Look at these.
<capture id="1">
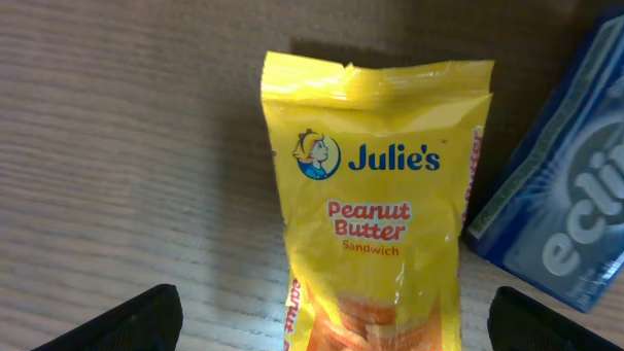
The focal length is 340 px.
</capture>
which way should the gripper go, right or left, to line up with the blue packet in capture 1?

right

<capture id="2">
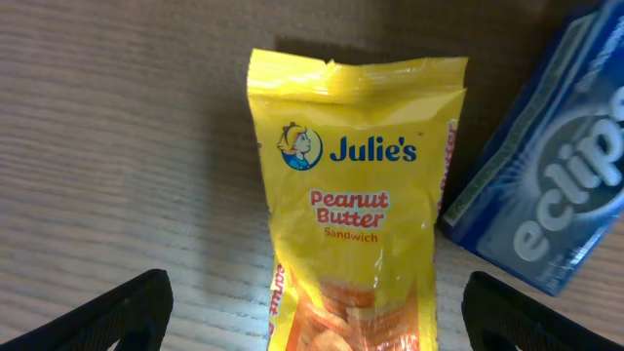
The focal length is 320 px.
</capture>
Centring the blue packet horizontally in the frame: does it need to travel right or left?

left

